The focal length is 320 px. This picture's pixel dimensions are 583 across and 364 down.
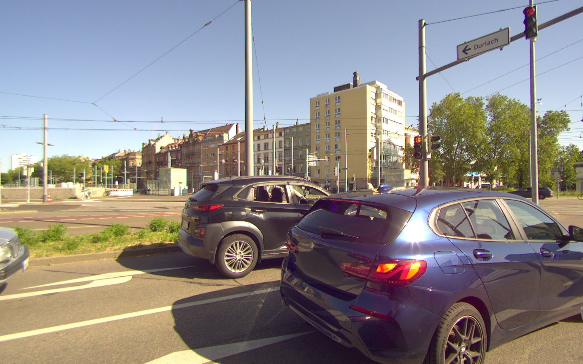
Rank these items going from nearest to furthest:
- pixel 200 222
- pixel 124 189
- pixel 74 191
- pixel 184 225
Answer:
1. pixel 200 222
2. pixel 184 225
3. pixel 74 191
4. pixel 124 189

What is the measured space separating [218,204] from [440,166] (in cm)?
6860

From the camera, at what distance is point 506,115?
6714 cm

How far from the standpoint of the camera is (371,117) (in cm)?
7150

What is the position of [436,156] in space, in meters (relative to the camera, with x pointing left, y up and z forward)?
(-32.41, 5.62, 71.36)

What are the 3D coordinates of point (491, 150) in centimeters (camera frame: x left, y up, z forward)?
(-3996, 599, 6354)

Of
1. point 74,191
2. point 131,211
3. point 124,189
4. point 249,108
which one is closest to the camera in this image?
point 249,108

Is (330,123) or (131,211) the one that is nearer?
(131,211)

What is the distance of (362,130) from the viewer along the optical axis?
69338mm

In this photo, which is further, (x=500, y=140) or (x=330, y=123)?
(x=330, y=123)

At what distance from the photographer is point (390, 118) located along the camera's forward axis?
75311 mm

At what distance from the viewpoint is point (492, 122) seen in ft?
202

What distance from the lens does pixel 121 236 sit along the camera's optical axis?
27.2 ft

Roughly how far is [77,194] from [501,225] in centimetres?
4608

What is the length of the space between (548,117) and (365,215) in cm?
8466

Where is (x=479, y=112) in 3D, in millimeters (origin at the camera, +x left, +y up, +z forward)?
(-38118, 13525, 64598)

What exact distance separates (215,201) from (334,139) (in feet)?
233

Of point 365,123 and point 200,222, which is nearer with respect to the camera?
point 200,222

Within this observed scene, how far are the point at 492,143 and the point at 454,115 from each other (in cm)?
1276

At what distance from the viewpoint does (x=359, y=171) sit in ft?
229

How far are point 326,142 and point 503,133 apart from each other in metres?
36.8

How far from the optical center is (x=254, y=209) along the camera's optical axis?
5.06 metres

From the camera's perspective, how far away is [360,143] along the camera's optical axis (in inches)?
2746
